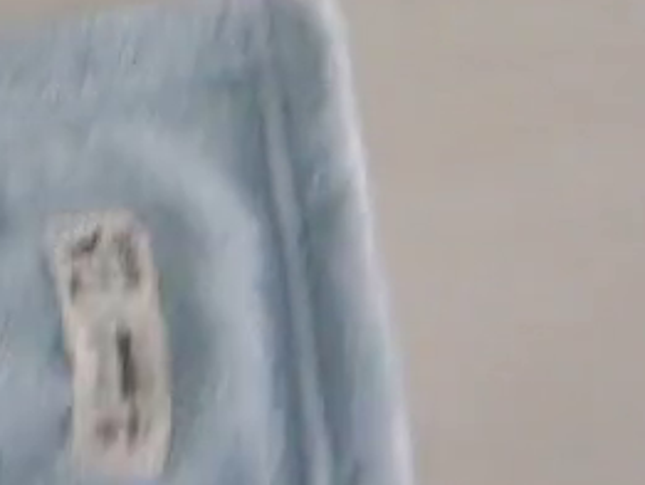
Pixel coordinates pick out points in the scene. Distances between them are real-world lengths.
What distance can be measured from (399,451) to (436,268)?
4.2 centimetres

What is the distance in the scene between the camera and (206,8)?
0.913 ft

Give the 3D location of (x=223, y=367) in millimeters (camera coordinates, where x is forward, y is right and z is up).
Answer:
(261, -21, -27)

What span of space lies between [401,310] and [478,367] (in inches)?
0.82

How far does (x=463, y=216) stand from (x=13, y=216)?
100 mm

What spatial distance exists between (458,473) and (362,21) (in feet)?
0.343

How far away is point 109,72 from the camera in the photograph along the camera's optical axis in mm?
270

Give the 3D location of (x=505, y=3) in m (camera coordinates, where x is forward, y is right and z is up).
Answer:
(0.294, 0.042, 0.056)

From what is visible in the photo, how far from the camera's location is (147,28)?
0.274 metres

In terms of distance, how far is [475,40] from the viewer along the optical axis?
0.952 feet

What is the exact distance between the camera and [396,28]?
0.941 feet

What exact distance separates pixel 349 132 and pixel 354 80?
13 millimetres

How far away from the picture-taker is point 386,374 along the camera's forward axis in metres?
0.267

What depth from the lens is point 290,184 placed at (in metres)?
0.272

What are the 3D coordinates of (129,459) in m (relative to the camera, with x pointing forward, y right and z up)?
(0.253, -0.040, -0.046)

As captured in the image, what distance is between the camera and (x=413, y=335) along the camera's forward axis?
10.66 inches

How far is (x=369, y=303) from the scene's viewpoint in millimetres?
270
